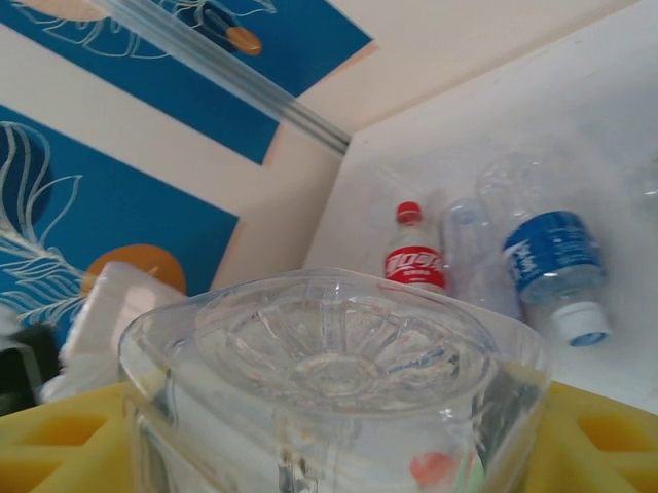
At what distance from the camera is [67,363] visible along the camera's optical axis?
0.333 m

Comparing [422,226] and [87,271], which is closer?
[422,226]

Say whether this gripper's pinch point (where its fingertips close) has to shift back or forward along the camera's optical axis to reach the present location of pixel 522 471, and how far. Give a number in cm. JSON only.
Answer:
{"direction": "back", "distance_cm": 3.6}

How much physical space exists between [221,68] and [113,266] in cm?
44.1

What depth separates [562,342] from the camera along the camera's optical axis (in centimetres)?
30.4

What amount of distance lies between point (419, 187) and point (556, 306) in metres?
0.286

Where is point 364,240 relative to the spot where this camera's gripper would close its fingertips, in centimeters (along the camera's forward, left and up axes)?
(50.6, -5.4, 4.2)

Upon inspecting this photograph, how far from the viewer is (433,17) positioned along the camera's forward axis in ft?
1.577

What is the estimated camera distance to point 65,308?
601 millimetres

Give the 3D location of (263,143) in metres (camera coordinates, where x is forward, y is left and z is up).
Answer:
(0.770, 0.121, 0.197)

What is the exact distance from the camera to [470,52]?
0.510 meters

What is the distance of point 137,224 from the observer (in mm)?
655

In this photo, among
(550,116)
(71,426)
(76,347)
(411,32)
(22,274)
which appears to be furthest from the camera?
(22,274)

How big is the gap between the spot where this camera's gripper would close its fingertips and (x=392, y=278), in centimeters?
32.2

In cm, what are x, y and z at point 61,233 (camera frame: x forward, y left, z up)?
(60.1, 39.9, 1.9)

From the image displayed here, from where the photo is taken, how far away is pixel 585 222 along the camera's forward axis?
1.080ft

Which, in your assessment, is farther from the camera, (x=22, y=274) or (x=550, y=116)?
(x=22, y=274)

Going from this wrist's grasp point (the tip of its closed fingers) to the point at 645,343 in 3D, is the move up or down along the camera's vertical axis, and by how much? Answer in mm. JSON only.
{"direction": "down", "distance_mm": 30}

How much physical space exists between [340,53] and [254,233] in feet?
1.126

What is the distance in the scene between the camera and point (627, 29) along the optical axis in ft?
1.220

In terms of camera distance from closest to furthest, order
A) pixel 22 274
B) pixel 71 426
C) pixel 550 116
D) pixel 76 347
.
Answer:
pixel 71 426 < pixel 76 347 < pixel 550 116 < pixel 22 274

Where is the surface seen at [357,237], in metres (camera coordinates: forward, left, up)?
(0.621, -0.046, 0.014)

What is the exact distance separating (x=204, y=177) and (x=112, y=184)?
0.146 metres

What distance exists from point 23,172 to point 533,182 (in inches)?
26.03

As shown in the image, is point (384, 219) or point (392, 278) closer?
point (392, 278)

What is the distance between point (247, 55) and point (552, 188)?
545mm

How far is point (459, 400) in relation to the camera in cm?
7.5
